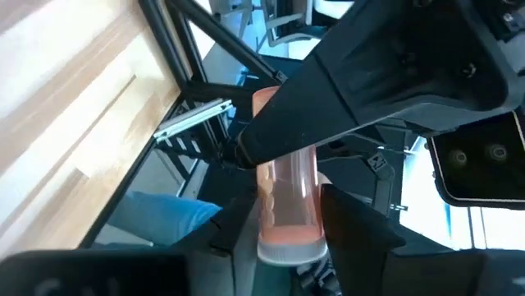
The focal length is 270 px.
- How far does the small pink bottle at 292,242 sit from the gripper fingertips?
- I'd put it at 1.9 cm.
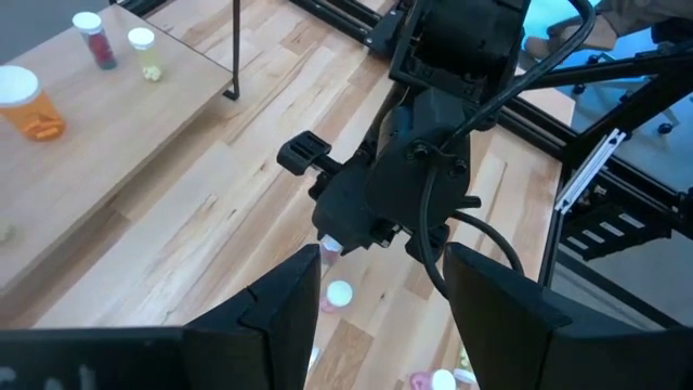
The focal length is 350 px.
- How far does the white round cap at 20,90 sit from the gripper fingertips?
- I'd put it at 40.0 cm.
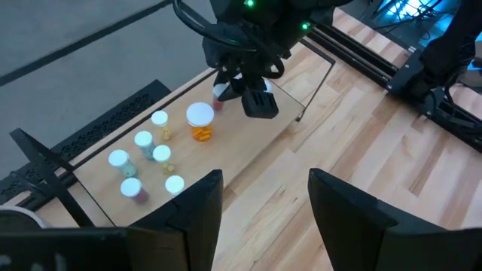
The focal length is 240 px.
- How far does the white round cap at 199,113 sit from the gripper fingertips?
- I'd put it at 31.2 cm.
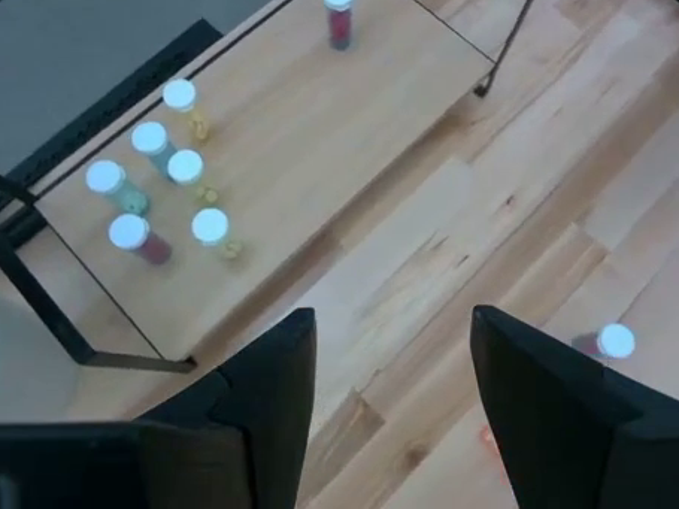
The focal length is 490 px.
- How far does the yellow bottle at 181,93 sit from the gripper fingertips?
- I'd put it at 34.5 cm.
